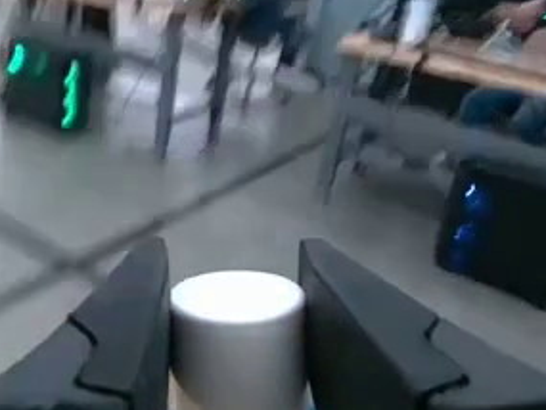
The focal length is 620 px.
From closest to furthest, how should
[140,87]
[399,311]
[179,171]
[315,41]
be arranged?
[399,311] < [179,171] < [140,87] < [315,41]

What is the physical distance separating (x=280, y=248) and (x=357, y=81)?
93.4 centimetres

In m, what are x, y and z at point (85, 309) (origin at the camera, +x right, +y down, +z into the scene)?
(-0.023, 0.013, 0.075)

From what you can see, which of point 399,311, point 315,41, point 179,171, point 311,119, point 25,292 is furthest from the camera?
point 315,41

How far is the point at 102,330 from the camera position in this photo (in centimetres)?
6.9

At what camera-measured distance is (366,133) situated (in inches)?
128.67

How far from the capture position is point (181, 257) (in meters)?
2.476

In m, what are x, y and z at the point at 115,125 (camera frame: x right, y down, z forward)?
(-0.970, -0.490, 3.712)

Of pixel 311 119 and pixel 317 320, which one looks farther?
pixel 311 119

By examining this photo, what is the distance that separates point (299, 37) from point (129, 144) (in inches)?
77.49

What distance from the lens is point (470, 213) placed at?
2.631 metres

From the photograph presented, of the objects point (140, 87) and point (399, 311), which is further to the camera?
point (140, 87)

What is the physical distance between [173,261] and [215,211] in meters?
0.519

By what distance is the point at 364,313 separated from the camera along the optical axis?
81 mm

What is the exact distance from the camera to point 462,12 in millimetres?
3192

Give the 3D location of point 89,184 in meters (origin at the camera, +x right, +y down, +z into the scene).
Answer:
(-0.894, -0.097, 2.923)

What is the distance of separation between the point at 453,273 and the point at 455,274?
0.57 inches

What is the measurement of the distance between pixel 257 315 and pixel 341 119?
3.025 metres

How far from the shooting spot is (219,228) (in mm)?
2752

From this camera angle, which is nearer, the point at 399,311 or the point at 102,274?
the point at 399,311

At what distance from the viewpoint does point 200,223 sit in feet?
9.110

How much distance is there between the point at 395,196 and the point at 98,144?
1643mm

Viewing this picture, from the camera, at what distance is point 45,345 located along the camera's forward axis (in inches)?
2.57
